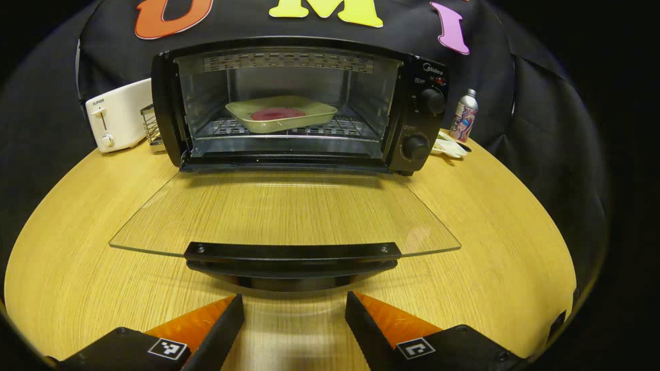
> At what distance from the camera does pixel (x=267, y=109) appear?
roughly 287 mm
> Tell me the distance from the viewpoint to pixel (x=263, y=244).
roughly 168 mm
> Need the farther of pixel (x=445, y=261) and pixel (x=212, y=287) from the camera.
pixel (x=445, y=261)
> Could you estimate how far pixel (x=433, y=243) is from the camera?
roughly 195 mm
